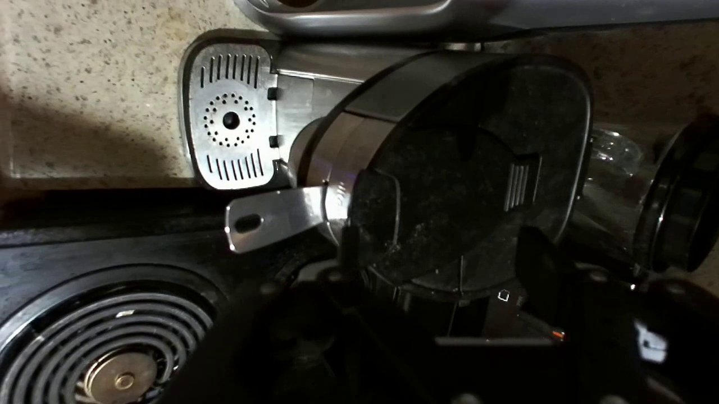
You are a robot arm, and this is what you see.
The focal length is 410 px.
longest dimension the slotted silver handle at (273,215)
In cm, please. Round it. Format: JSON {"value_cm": 5}
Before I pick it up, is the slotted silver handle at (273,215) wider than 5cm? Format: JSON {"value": false}
